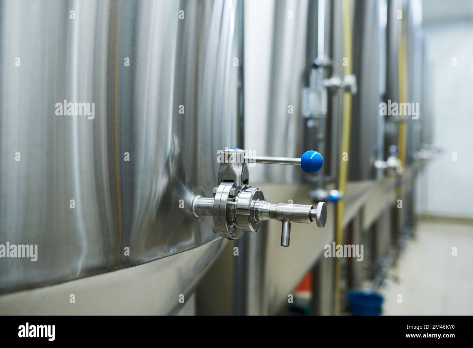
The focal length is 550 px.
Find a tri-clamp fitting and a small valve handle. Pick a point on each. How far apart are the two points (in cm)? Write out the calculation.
Tri-clamp fitting: pixel (251, 201), depth ≈ 82.0 cm
Small valve handle: pixel (305, 161), depth ≈ 80.4 cm
Offset across the image ≈ 9.9 cm
Depth offset = 82.0 - 80.4 = 1.6 cm
Total distance = sqrt(offset across the image^2 + depth offset^2) = sqrt(9.9^2 + 1.6^2) = 10.0 cm
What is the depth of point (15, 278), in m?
0.666
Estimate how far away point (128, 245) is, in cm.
74.1
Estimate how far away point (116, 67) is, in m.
0.719
